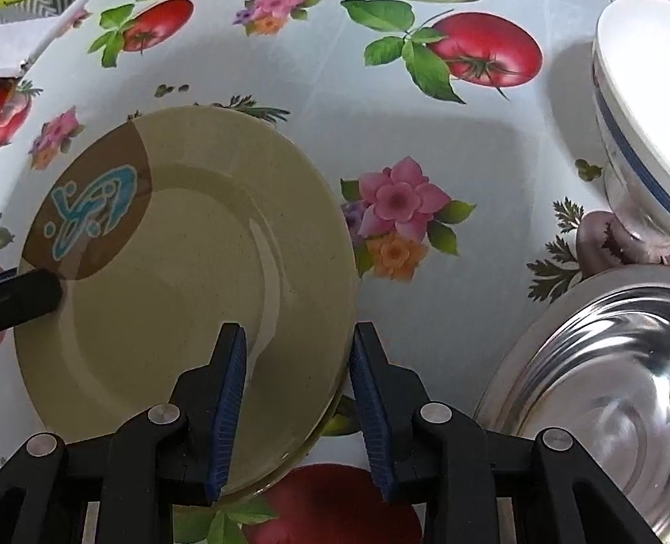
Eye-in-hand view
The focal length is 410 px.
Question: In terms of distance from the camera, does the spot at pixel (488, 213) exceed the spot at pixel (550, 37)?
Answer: Nope.

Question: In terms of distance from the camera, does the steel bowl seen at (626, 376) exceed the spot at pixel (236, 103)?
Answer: Nope.

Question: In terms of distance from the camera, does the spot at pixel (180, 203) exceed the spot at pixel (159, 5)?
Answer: Nope.

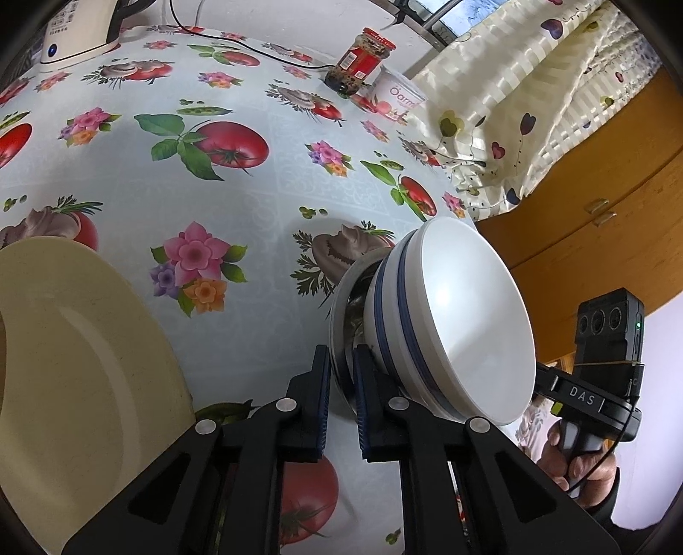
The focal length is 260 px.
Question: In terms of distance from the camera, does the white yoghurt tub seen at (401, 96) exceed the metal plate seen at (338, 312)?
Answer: Yep.

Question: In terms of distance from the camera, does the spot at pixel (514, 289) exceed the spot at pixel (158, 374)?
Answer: Yep.

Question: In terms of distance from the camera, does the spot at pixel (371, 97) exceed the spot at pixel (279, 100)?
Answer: Yep.

